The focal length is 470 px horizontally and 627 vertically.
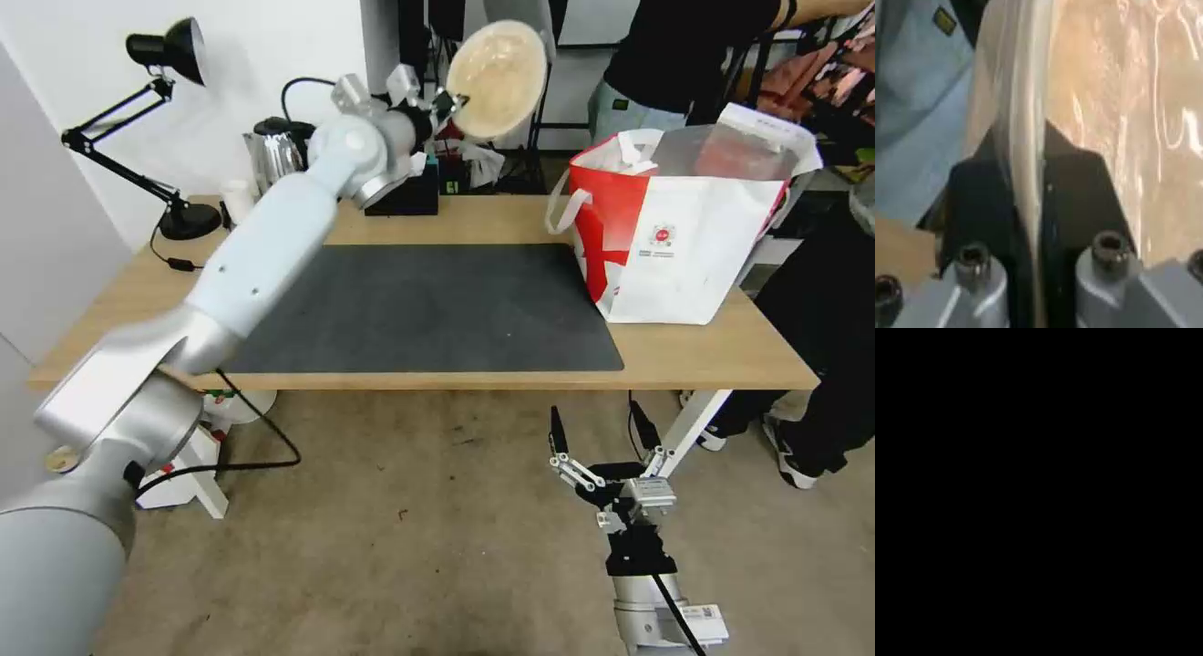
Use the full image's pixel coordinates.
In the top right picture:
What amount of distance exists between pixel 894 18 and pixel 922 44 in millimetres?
95

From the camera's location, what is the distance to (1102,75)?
0.598ft

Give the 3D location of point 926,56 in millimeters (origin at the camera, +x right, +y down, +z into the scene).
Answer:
(-242, -172, 969)

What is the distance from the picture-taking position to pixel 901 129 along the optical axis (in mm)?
1026

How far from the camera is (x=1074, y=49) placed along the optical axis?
0.176 meters

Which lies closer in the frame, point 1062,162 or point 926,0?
point 1062,162

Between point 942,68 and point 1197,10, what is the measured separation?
0.831 metres

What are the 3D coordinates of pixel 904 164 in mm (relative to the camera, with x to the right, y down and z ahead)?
(-312, 3, 1051)

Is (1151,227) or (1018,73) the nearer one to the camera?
(1018,73)

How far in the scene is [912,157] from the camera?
1.046 m

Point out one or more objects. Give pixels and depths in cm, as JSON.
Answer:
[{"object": "bowl", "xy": [1144, 30], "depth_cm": 18.9}]

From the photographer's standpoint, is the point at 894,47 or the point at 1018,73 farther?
the point at 894,47

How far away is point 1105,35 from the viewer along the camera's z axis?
0.595 ft

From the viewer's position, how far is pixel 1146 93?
0.192 meters

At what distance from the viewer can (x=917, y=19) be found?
967 mm

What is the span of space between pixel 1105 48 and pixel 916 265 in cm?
57.9

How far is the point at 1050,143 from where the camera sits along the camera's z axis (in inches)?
5.09

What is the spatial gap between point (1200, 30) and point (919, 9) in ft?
2.812
